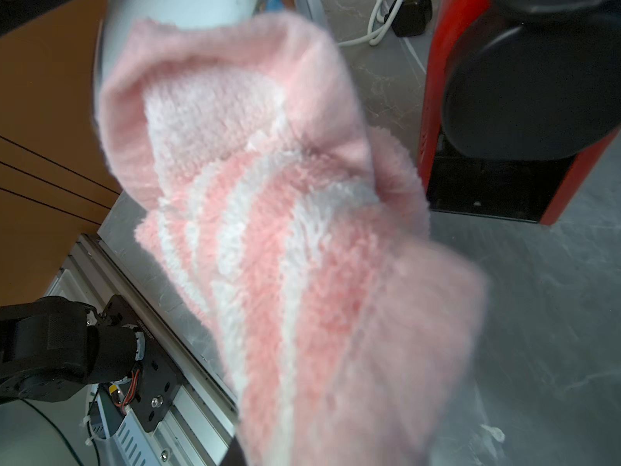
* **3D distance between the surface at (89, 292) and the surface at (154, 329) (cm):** 19.5
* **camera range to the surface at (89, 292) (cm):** 44.0
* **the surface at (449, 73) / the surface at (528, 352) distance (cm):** 20.2
